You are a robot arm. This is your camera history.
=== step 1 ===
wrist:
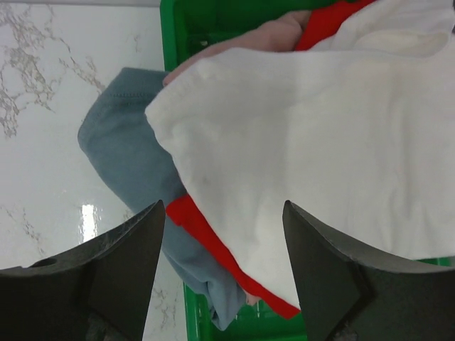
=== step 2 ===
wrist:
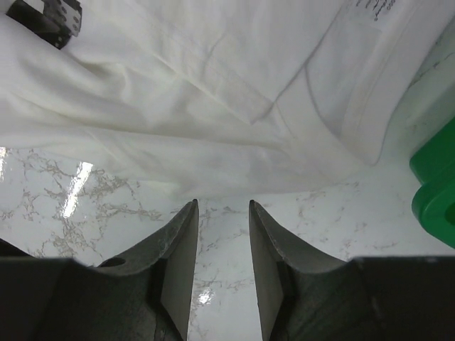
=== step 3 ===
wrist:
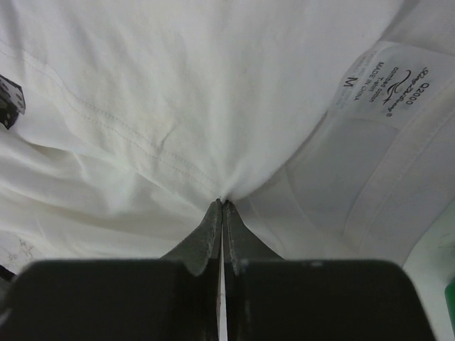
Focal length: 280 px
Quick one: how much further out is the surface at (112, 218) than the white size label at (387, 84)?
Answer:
0.078 metres
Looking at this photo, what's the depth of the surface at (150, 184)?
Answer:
0.158 metres
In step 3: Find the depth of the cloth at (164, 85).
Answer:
0.123 metres
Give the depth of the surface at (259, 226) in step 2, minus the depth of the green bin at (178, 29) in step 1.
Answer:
-0.135 metres
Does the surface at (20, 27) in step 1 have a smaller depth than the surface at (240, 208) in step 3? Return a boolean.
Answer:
false
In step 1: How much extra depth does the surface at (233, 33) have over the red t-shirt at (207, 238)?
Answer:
0.078 metres
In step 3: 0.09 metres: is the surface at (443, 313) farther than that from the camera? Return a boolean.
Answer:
true
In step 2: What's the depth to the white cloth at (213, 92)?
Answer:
0.195 metres
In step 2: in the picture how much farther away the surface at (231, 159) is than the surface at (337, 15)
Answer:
0.050 metres
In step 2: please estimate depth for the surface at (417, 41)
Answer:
0.160 metres
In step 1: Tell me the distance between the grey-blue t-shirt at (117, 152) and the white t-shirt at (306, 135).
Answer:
0.149 metres
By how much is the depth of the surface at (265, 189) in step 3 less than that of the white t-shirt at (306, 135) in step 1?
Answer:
0.080 metres
